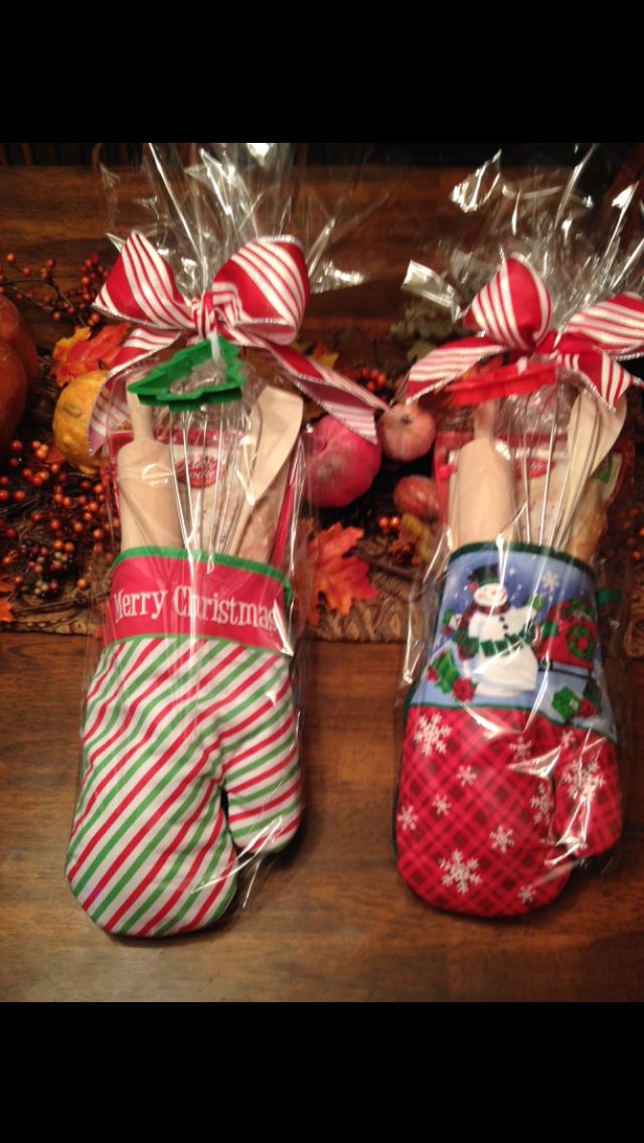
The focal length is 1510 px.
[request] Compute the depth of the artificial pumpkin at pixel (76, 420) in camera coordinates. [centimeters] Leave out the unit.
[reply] 124.2
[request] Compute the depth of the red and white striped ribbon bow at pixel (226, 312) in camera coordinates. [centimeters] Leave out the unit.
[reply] 116.1
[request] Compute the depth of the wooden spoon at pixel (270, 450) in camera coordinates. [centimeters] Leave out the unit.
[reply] 116.0
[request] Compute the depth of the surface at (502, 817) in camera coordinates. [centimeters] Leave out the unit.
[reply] 107.8
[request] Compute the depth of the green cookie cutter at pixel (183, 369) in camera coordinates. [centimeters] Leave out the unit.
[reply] 115.3
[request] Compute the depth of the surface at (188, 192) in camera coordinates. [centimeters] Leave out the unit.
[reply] 124.4
